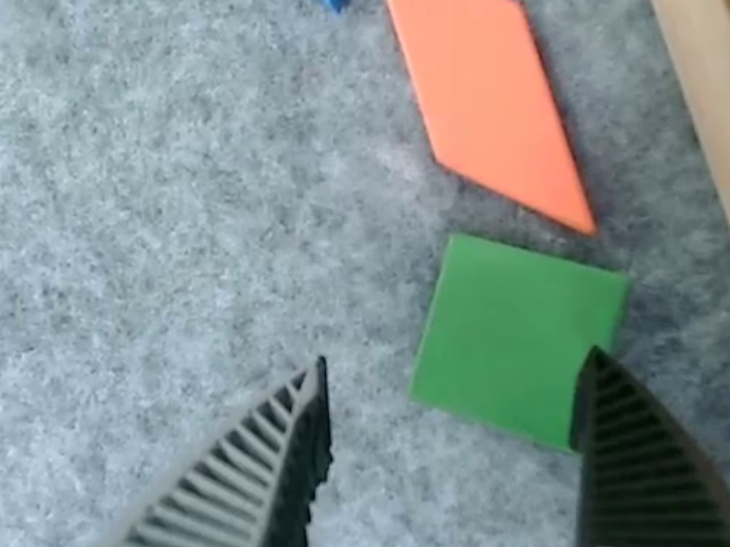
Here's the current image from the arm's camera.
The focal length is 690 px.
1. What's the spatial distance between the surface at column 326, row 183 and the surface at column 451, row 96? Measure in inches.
1.4 inches
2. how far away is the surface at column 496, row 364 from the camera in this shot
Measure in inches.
5.3 inches
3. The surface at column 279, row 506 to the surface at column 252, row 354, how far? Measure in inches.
2.9 inches
